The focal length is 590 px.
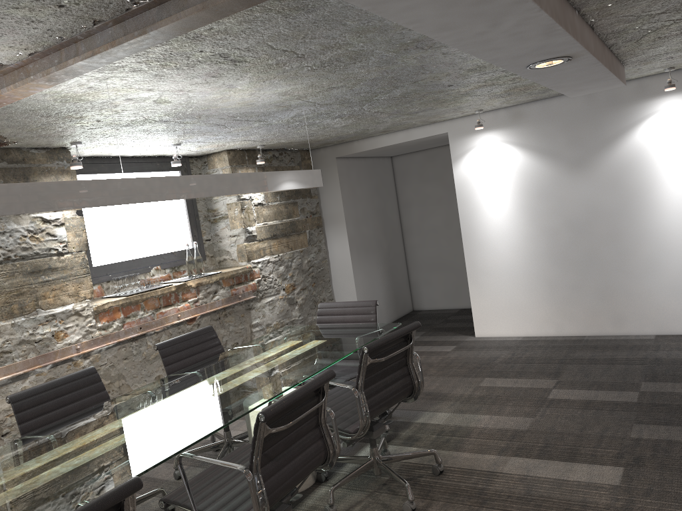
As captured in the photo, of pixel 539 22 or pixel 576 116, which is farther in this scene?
pixel 576 116

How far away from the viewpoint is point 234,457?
2585mm

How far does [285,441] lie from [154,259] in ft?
10.3

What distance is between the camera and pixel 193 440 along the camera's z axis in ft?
7.19

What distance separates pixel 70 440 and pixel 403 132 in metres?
4.41

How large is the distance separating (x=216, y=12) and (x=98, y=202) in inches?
43.2

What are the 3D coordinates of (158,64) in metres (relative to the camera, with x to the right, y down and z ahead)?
(-0.73, -0.76, 2.35)

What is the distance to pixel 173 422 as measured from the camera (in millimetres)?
2423

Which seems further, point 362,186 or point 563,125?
point 362,186

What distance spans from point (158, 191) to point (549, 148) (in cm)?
378

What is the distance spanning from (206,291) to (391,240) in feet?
9.86

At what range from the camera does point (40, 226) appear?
3.77 m

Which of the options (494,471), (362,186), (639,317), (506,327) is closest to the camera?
(494,471)

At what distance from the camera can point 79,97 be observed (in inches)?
106

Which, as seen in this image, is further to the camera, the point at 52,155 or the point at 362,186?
the point at 362,186

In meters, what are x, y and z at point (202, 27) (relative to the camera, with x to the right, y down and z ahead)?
(-0.47, -0.77, 2.00)

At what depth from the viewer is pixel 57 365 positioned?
3.78 metres

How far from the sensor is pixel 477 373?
4.72 metres

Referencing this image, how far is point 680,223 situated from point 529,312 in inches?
57.9

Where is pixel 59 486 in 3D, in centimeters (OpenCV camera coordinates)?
(-93, 76, 195)

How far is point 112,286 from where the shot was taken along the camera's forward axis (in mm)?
4632

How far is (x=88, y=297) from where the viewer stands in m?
4.03

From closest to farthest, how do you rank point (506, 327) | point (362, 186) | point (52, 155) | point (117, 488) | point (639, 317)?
point (117, 488) → point (52, 155) → point (639, 317) → point (506, 327) → point (362, 186)
